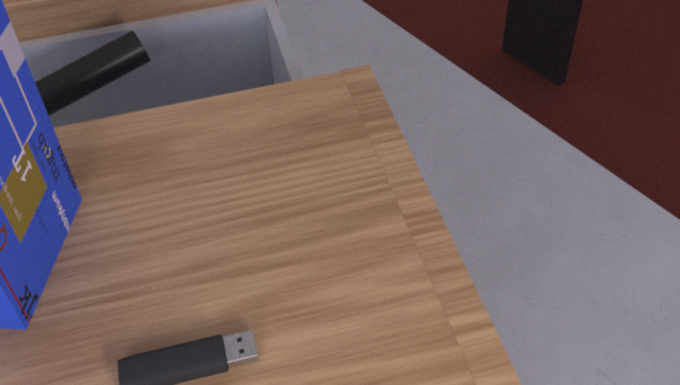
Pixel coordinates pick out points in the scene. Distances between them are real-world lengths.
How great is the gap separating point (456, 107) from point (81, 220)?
64.4 centimetres

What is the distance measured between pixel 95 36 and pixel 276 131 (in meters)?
0.21

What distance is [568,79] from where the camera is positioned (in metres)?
2.37

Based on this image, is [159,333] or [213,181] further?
[213,181]

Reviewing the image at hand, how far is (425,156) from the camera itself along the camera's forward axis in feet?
2.92

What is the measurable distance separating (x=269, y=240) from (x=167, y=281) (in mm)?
47

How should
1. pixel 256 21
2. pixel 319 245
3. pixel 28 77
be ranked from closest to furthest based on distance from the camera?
pixel 28 77 → pixel 319 245 → pixel 256 21

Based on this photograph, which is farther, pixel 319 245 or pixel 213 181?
pixel 213 181

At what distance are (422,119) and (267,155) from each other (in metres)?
0.56

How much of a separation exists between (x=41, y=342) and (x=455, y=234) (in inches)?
21.49

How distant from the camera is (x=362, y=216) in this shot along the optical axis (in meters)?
0.36

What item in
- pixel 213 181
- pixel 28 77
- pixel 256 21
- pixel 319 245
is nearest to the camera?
pixel 28 77

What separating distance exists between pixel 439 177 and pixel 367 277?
0.54 meters

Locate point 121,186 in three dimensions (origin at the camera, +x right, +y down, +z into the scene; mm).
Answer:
(-104, -3, 377)

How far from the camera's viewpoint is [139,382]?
29.6 cm

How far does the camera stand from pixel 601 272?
771mm

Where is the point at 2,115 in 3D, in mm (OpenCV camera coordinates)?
(-126, -29, 296)

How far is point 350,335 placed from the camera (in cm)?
31.6

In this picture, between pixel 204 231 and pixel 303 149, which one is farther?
pixel 303 149

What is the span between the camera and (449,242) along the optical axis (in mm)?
346

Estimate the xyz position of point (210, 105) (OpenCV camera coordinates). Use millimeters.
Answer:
(-68, -45, 415)

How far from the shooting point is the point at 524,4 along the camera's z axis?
2.30 metres

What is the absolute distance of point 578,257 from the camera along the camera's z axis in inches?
30.91
